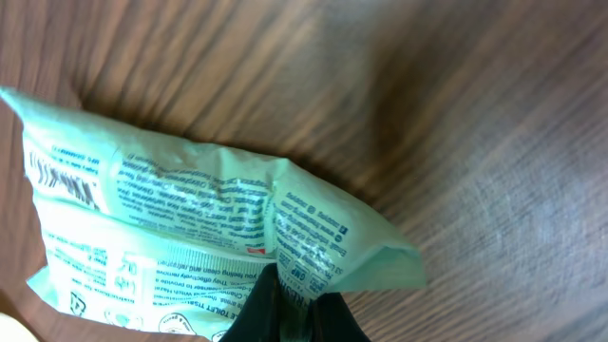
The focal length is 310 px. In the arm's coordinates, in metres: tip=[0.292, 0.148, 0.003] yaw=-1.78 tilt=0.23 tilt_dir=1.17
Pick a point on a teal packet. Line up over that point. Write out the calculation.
Teal packet: at (172, 213)
Going straight down, the gripper lands at: (309, 255)
Gap right in the picture ≈ -0.038 m
Gap up in the picture ≈ 0.023 m
Picture right, in the arm's axes = (cos(yaw), sin(yaw)) = (cos(-1.78), sin(-1.78)) = (-0.208, -0.978)
Picture up, in the arm's axes = (-sin(yaw), cos(yaw)) = (0.978, -0.208)
Move = gap right × picture right + gap up × picture up = -0.038 × (-0.208, -0.978) + 0.023 × (0.978, -0.208) = (0.030, 0.032) m
Target = tip + move = (0.292, 0.148) + (0.030, 0.032) = (0.322, 0.180) m
Length of the move = √(0.030² + 0.032²) = 0.044 m
Lined up to begin with (within 0.02 m)? 0.044 ≥ 0.02, so no
